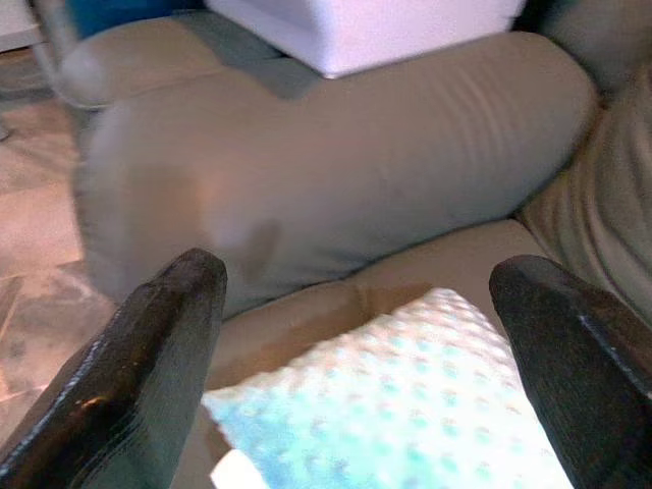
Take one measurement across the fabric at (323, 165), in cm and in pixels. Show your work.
Physical size ≈ 56.9 cm
Endpoints: (81, 234), (593, 90)
Size in the image = sqrt((593 - 81)^2 + (234 - 90)^2) = 532 px
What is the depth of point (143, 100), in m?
0.441
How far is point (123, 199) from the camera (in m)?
0.362
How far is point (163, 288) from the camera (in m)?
0.077
